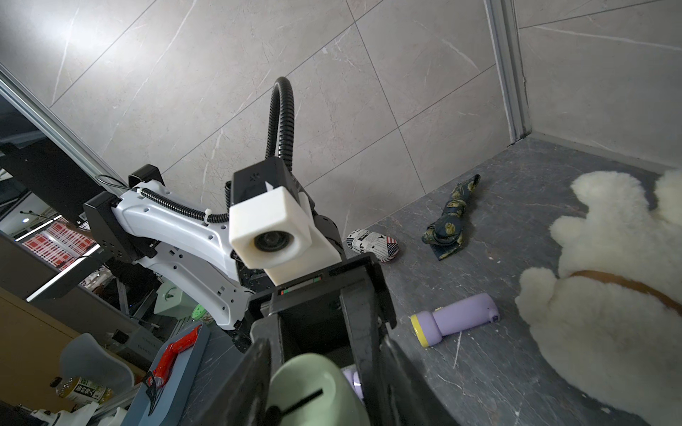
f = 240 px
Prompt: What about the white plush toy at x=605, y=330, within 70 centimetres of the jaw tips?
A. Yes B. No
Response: A

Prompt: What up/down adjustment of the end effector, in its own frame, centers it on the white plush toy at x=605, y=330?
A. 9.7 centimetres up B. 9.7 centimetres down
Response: B

